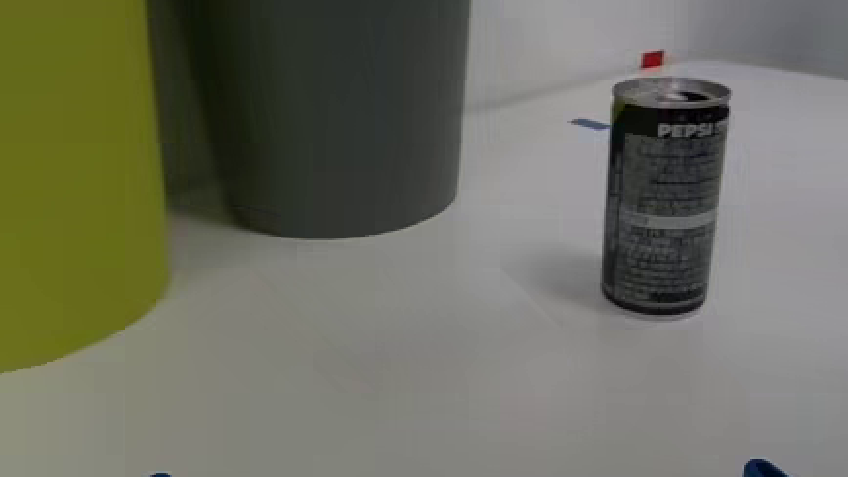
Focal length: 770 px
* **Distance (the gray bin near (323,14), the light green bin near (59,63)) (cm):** 13.7
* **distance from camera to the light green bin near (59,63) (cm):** 30.4
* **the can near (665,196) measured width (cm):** 5.1
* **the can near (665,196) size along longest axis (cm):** 11.2
